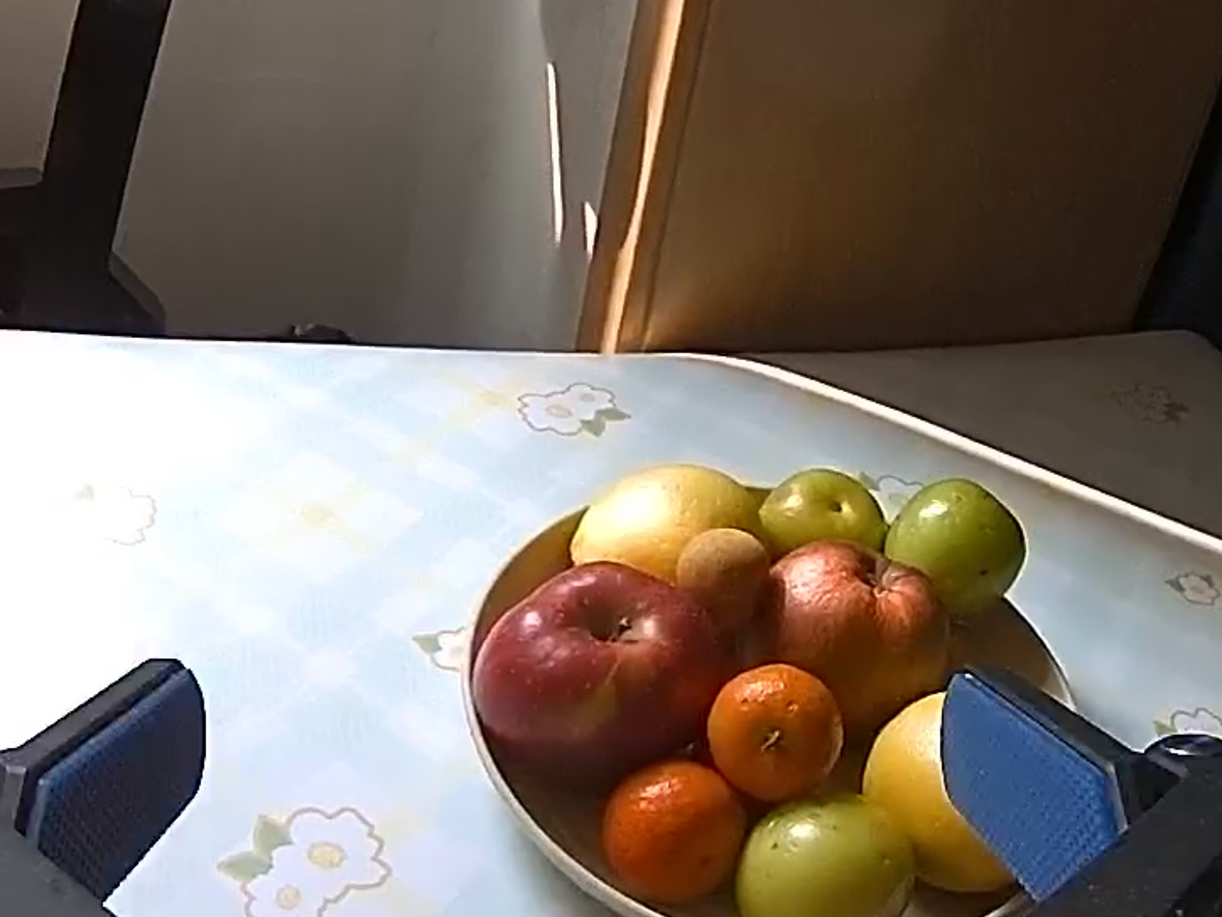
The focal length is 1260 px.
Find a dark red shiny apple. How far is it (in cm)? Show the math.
Pixel: (605, 671)
Edge pixels: (490, 734), (704, 611)
Apparent size = sqrt((704 - 490)^2 + (734 - 611)^2) = 247 px
Physical size: about 7.0 cm
Distance from the camera = focal length * physical size / apparent size = 1260 * 7.0 / 247 = 35.7 cm
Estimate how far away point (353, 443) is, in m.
0.498
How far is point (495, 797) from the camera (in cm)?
36.4
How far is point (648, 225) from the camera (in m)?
0.586
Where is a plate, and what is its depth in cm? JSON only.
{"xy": [557, 816], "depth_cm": 33.7}
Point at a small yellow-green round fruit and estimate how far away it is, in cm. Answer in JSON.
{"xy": [905, 779], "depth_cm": 33.4}
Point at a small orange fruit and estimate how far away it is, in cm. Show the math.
Pixel: (670, 824)
Edge pixels: (601, 832), (745, 832)
Apparent size = 745 - 601 = 144 px
Physical size: about 3.9 cm
Distance from the camera = focal length * physical size / apparent size = 1260 * 3.9 / 144 = 34.1 cm
